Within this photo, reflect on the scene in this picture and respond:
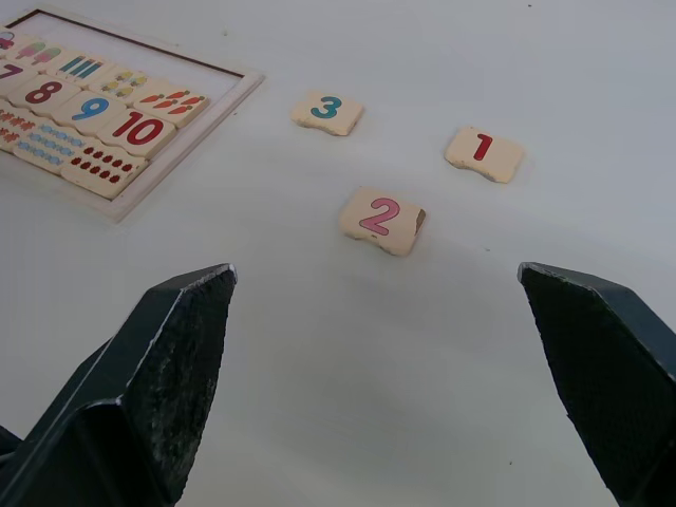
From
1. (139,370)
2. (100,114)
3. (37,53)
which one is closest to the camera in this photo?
(139,370)

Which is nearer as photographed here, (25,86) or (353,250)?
(353,250)

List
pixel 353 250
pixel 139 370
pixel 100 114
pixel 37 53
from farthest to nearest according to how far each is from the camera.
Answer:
pixel 37 53 → pixel 100 114 → pixel 353 250 → pixel 139 370

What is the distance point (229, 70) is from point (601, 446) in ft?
0.91

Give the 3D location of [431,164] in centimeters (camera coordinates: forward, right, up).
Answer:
(22.0, 5.0, 4.7)

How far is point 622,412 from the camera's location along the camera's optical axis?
0.218 feet

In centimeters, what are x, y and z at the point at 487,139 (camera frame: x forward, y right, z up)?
(22.9, 8.3, 6.3)

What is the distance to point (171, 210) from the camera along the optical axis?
7.99 inches

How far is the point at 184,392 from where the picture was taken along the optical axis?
6.9 centimetres

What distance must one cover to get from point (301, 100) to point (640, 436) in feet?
0.77

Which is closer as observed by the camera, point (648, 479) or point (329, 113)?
point (648, 479)

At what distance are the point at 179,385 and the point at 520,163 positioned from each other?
20.8cm

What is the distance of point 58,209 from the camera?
0.20m

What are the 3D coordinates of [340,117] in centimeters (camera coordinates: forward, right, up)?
(23.9, 0.2, 7.8)

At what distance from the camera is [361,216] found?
7.88 inches

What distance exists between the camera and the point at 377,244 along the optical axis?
190mm

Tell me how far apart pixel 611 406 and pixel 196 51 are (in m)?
0.31

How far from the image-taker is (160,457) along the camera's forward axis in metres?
0.06

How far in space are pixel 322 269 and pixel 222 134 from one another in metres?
0.11

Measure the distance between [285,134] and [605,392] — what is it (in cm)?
20.2

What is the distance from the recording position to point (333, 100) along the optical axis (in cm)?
24.9

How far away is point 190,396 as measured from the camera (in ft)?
0.23

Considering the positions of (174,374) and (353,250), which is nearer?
(174,374)
